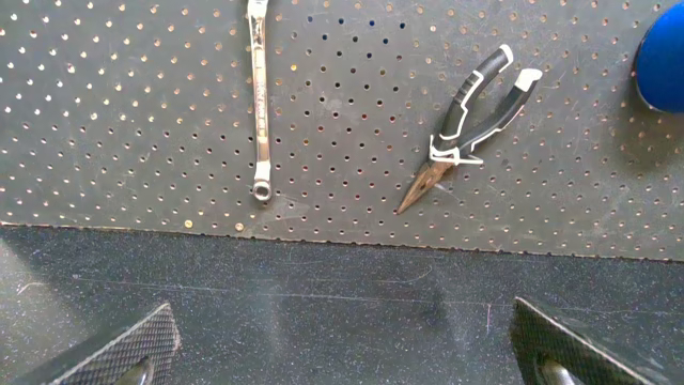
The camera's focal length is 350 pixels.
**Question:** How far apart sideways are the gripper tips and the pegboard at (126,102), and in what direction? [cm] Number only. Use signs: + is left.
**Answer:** +20.3

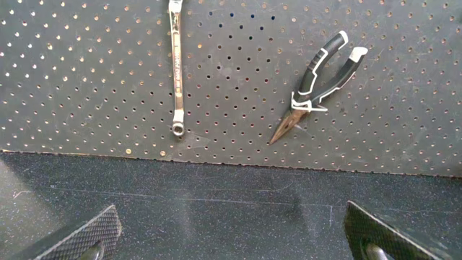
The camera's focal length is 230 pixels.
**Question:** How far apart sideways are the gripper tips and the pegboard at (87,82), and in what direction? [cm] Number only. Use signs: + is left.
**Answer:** +20.4

